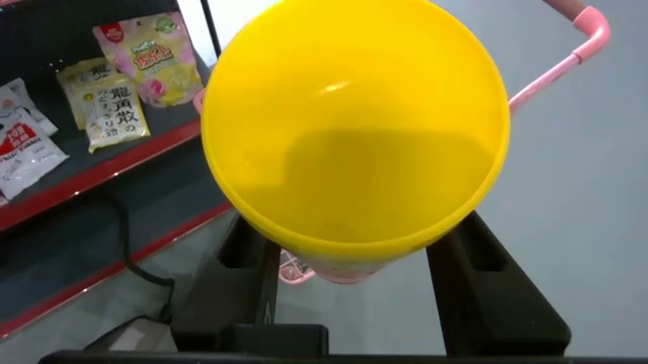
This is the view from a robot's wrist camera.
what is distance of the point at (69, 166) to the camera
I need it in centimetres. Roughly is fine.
Approximately 76 cm.
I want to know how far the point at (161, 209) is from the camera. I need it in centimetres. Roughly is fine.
Approximately 116 cm.
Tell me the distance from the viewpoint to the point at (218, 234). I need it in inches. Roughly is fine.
Approximately 47 in.
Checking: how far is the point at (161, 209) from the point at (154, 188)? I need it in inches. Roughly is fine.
Approximately 3 in.
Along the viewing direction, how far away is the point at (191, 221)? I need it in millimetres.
Approximately 1160 mm.
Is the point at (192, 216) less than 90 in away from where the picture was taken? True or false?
True.
